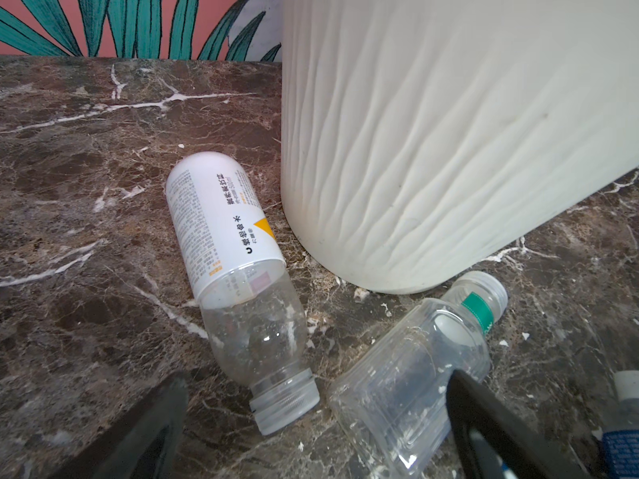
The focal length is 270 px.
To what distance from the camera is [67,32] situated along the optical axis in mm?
342

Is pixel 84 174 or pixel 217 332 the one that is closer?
pixel 217 332

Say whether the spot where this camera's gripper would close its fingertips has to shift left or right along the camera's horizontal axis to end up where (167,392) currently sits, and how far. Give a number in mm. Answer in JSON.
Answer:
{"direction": "left", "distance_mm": 44}

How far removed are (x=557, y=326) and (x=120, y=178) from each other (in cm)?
45.4

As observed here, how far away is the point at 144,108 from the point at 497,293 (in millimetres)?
409

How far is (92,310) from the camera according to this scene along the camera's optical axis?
199 millimetres

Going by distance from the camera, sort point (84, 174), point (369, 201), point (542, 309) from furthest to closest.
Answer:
point (542, 309) > point (84, 174) > point (369, 201)

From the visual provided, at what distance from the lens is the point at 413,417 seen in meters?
0.156

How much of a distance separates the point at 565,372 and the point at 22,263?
465 mm

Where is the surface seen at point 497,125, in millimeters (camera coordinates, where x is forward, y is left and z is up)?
(102, -67, 41)

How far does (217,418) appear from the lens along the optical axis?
183 mm

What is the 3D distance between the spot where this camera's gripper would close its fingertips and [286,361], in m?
0.082

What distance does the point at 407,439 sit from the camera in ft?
0.489

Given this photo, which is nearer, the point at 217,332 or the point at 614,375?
the point at 217,332

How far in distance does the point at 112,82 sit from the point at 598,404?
596 mm

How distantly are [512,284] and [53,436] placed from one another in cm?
39.2

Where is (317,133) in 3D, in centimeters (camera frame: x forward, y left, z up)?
(15.5, 0.2, 5.8)

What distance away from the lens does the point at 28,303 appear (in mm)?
193

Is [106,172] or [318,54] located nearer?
[318,54]

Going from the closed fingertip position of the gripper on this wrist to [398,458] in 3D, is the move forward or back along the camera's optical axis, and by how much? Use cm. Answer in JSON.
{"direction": "forward", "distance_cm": 4.8}

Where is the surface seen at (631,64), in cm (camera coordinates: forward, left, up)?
(8.0, -9.2, 4.8)

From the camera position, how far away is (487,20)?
8.0cm

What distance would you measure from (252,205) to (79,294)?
14.7cm

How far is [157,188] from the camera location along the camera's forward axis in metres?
0.263

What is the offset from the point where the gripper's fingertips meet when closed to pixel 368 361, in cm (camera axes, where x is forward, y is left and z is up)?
(7.4, -3.2, -2.2)

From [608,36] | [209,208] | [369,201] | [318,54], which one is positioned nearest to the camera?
[608,36]

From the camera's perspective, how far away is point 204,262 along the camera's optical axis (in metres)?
0.171
